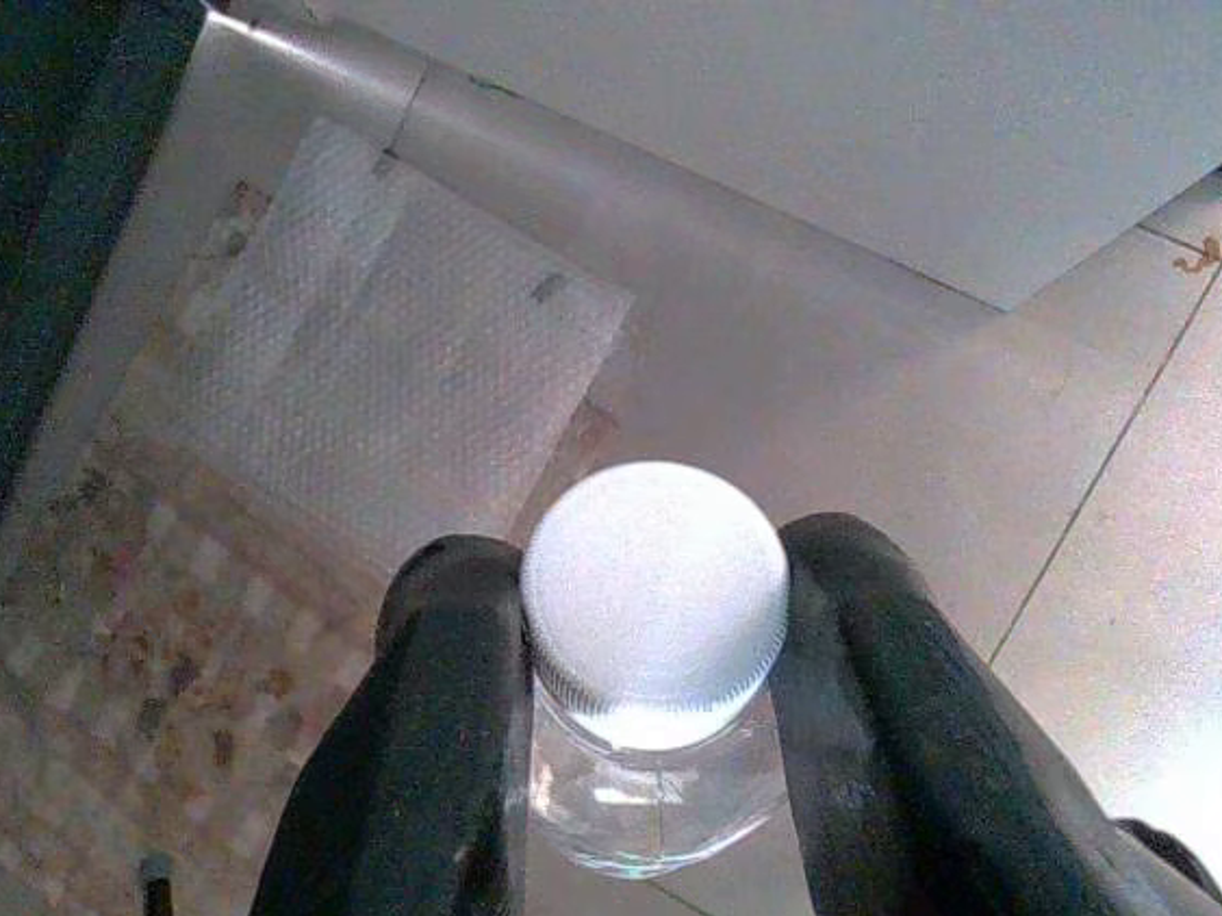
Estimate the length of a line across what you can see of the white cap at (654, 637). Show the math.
Real span ≈ 3.0 cm
Opposite edges: (654, 463), (654, 749)
Apparent span = 749 − 463 = 286 px
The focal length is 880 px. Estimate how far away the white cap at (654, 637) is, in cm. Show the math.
Depth = focal length × real span / apparent span = 880 × 3.0 / 286 = 9.2 cm
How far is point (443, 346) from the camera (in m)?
0.699
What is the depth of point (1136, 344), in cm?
60.0
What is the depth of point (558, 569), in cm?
8.9
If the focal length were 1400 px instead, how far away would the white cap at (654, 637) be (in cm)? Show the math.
Depth = focal length × real span / apparent span = 1400 × 3.0 / 286 = 14.7 cm
